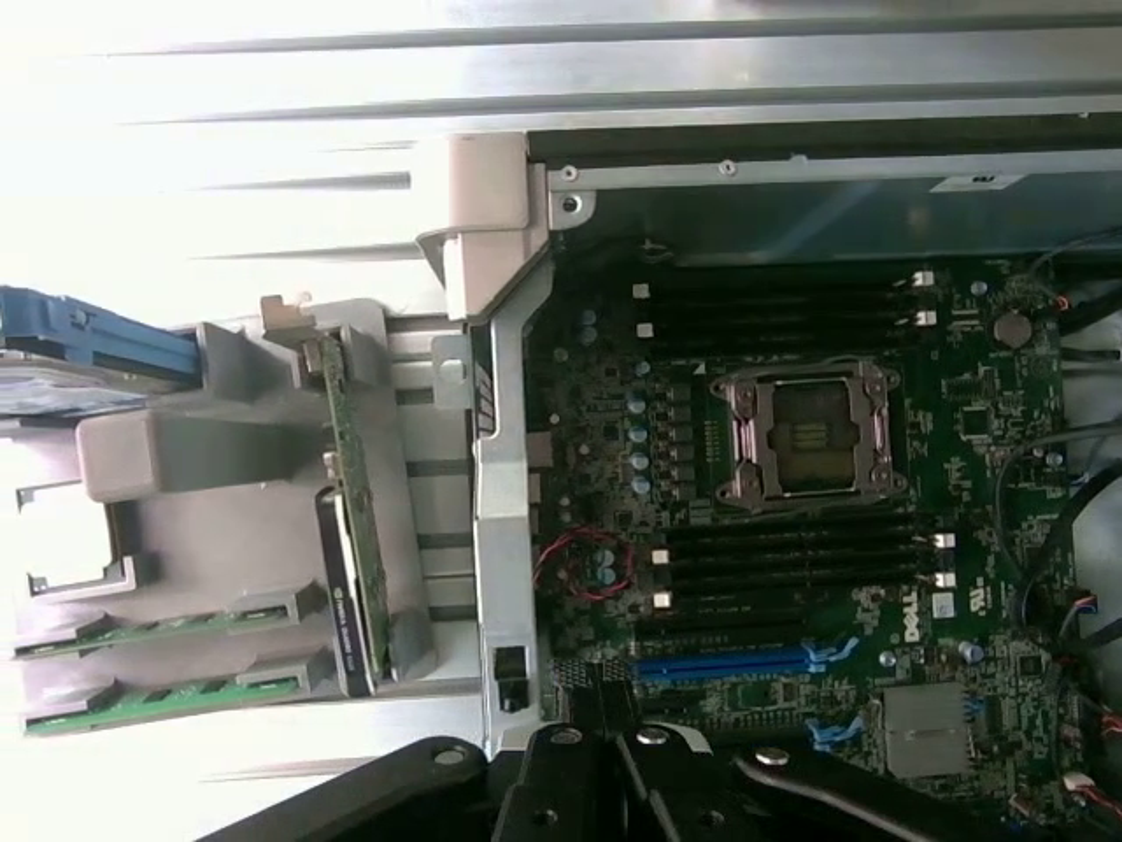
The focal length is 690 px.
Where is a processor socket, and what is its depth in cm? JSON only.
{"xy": [812, 446], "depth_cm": 36.1}
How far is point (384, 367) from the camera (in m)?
0.375
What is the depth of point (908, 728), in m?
0.358
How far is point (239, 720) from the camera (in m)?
0.368
